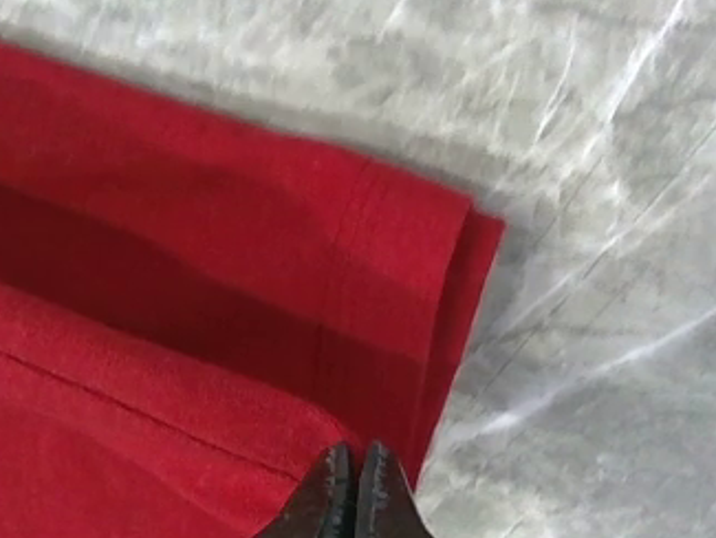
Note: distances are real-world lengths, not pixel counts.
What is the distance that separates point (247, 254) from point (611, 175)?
83 mm

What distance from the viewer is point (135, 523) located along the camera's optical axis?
0.760 ft

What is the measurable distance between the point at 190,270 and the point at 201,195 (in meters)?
0.02

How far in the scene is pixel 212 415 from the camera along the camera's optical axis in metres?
0.18

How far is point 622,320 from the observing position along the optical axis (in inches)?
7.66

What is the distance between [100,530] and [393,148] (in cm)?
13.3

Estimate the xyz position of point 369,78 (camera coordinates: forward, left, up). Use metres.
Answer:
(0.190, -0.002, 0.040)

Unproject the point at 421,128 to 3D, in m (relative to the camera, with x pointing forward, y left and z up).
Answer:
(0.191, -0.014, 0.030)

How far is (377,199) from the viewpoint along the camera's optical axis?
0.629ft

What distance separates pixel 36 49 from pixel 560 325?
13.4 centimetres

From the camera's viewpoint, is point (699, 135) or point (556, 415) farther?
point (556, 415)

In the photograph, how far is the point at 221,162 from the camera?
199mm

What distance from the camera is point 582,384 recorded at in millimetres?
201

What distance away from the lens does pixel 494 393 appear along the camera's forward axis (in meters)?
0.21

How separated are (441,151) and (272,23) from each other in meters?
0.04

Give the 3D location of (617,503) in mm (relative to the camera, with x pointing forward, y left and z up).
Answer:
(209, -65, -58)

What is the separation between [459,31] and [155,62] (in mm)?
68

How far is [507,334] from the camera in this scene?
20.1cm

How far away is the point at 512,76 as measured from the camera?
7.22 inches
